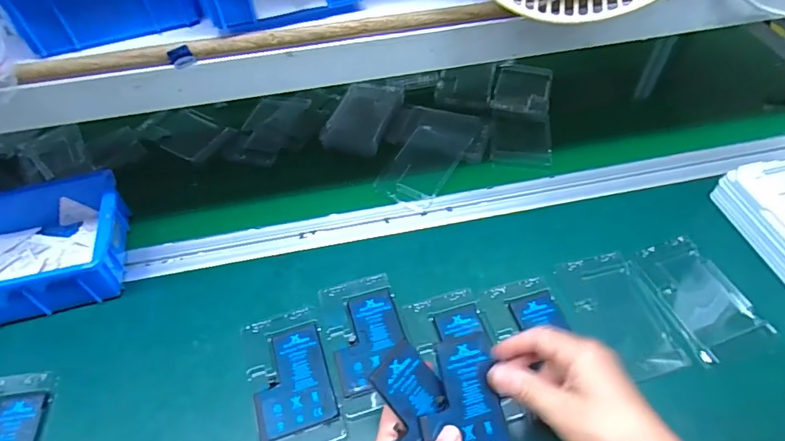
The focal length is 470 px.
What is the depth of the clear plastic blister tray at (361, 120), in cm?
63.2
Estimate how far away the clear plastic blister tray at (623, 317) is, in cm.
45.9
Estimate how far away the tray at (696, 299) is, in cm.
46.9
